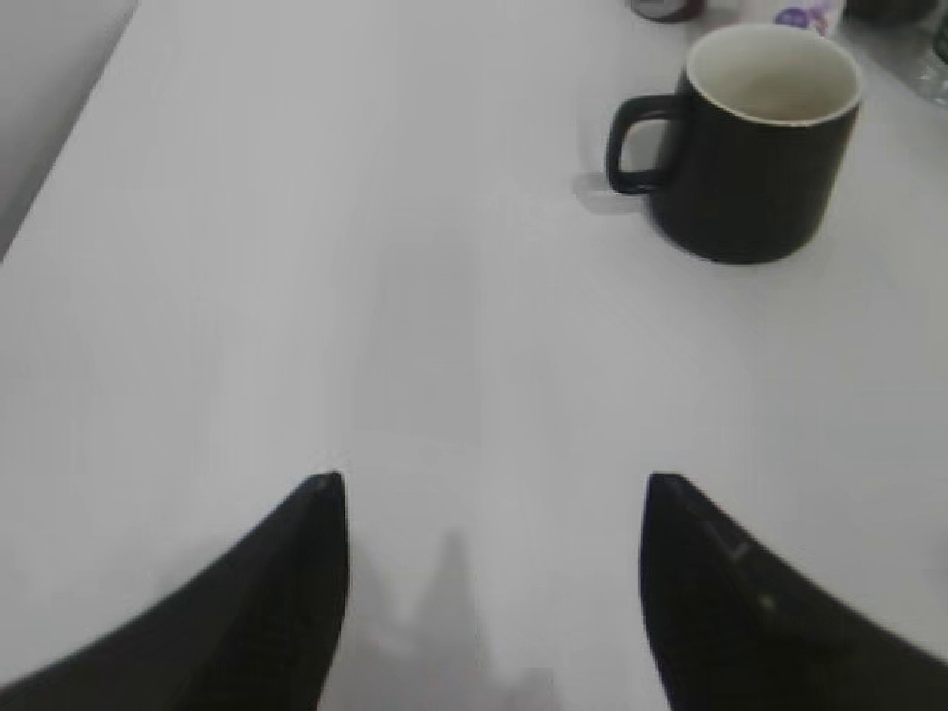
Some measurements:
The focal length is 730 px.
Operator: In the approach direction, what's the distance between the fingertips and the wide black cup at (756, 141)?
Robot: 234 millimeters
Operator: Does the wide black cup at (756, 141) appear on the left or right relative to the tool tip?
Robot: right
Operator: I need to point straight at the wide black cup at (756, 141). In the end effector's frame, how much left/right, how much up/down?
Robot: 120 millimeters right, then 38 millimeters up
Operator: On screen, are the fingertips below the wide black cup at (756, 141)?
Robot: yes
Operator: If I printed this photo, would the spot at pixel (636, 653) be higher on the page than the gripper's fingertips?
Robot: no
